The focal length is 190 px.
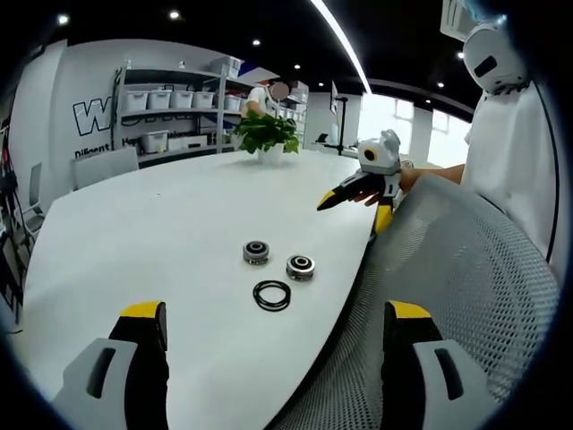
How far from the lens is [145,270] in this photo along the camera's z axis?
9.15 inches

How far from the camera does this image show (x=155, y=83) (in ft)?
5.405

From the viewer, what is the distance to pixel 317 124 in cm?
525.2

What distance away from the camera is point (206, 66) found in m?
2.213

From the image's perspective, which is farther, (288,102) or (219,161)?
(288,102)

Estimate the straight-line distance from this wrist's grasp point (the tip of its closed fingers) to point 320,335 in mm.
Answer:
103

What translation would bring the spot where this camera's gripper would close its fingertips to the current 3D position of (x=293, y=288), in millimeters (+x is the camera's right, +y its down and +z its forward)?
(9, 37, 130)

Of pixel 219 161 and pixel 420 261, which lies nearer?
pixel 420 261

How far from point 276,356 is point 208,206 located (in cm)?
40.5

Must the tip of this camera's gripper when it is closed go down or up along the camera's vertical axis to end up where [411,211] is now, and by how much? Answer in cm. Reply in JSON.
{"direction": "up", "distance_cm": 7.0}

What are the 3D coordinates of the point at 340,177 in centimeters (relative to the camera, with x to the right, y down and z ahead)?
(27.6, -19.7, 88.3)

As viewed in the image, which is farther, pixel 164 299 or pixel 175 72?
pixel 175 72

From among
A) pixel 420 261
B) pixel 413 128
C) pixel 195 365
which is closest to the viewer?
pixel 195 365

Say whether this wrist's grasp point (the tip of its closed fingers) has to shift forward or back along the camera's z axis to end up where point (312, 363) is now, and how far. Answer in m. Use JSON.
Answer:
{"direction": "forward", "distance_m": 0.032}

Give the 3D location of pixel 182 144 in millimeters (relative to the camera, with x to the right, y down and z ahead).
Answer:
(-1390, -1003, 2186)

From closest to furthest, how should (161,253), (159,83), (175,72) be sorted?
(161,253)
(175,72)
(159,83)

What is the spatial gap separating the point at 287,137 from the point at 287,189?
17.38 inches

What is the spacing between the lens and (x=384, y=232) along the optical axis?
347mm

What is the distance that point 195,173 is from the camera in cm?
79.6

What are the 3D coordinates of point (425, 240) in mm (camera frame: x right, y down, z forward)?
(194, 31, 205)

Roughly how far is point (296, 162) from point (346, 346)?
1094 mm

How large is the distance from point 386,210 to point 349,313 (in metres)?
0.194

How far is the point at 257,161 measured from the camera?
1.100 m

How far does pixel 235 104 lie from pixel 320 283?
301.6cm

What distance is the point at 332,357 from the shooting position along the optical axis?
15.7 cm

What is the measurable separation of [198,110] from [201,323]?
2552mm

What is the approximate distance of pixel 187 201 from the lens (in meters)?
0.493
